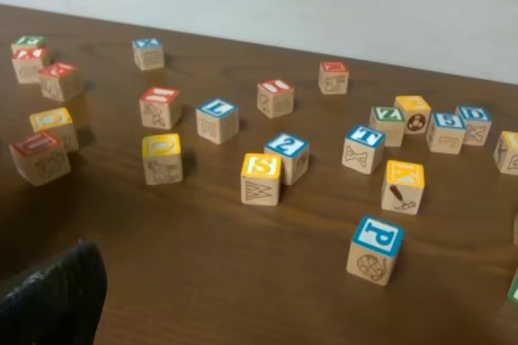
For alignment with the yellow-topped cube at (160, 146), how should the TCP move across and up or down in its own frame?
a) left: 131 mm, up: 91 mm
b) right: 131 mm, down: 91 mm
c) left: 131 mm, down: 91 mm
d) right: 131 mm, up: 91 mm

c

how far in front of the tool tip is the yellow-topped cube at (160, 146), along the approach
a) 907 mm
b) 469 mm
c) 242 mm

c

